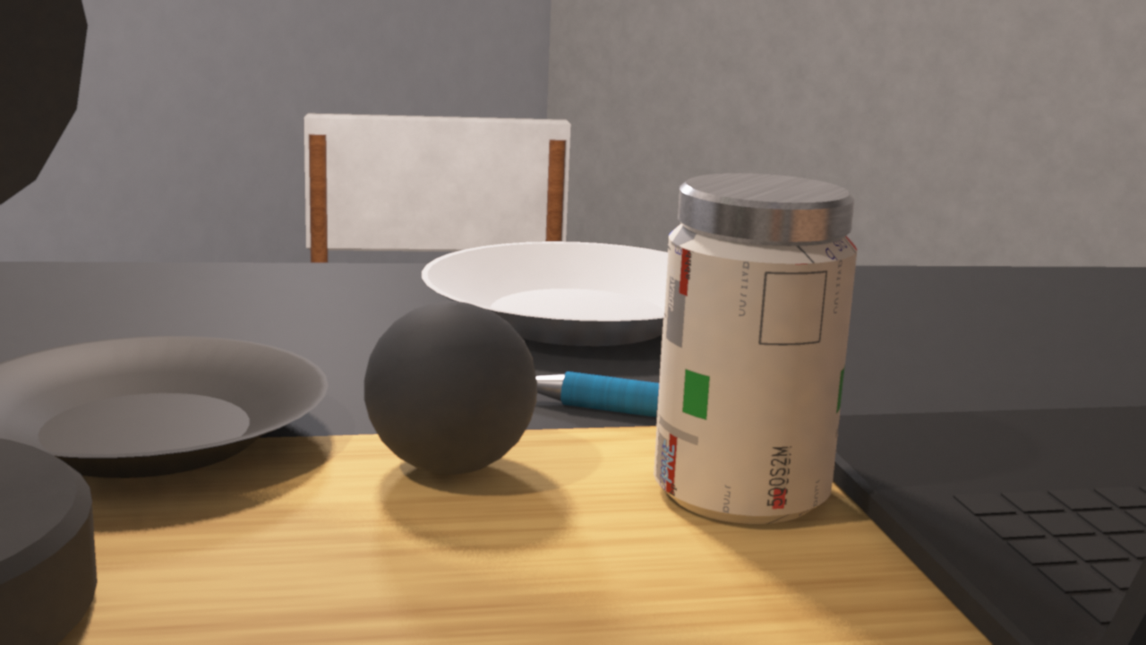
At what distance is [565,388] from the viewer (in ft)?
1.86

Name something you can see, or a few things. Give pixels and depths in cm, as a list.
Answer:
- jar (754, 345): 43.6 cm

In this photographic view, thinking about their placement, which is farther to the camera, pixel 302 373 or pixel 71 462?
pixel 302 373

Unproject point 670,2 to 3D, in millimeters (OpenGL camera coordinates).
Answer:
(304, 1001, -3963)

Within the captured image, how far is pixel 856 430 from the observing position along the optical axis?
52.5 centimetres

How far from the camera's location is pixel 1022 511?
45.1 centimetres

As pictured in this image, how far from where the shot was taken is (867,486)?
0.47m

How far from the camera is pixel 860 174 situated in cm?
369.3

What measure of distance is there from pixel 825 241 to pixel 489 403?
0.13 meters

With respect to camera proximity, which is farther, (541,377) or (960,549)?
(541,377)

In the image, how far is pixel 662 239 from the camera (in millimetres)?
4156

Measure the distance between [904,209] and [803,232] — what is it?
333.4 centimetres

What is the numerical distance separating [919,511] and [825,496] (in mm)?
36

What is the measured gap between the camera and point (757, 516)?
454 millimetres

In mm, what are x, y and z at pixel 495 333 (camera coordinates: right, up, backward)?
(-29, -4, -472)

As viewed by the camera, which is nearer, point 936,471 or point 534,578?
point 534,578

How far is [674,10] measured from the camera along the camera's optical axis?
3.96 m

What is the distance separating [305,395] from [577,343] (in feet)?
0.59
